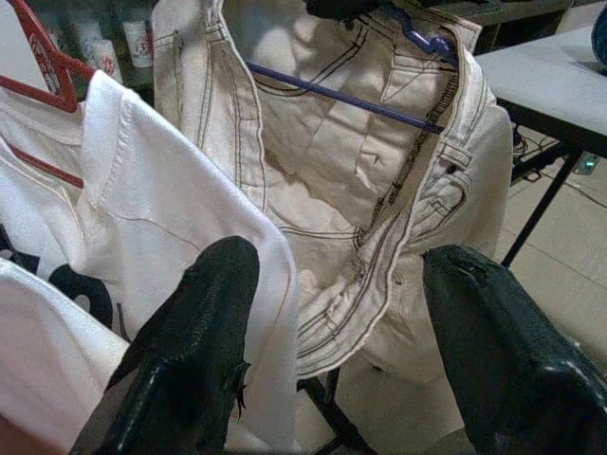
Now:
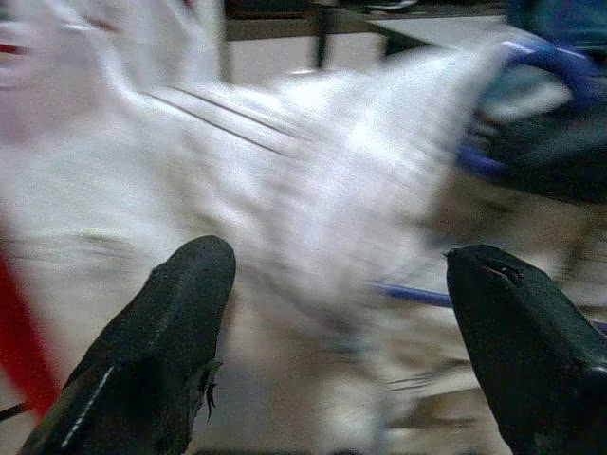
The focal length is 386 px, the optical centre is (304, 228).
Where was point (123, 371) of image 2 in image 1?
on the gripper
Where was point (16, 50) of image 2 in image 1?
out of view
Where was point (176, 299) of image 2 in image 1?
on the gripper
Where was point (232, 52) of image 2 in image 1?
hidden
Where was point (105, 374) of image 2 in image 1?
on the gripper
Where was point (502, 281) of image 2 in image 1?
on the gripper
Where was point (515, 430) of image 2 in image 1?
on the gripper
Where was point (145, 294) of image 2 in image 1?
on the gripper
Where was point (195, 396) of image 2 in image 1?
on the gripper
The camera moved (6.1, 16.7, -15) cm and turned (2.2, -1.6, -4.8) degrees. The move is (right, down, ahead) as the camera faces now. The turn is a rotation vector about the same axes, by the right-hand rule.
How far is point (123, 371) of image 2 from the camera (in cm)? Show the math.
In image 1: it moves with the camera, so can't triangulate
Depth by eye ~ 5.8 cm
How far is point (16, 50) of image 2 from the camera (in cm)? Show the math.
In image 1: out of view, so can't triangulate
Depth by eye ~ 34.5 cm
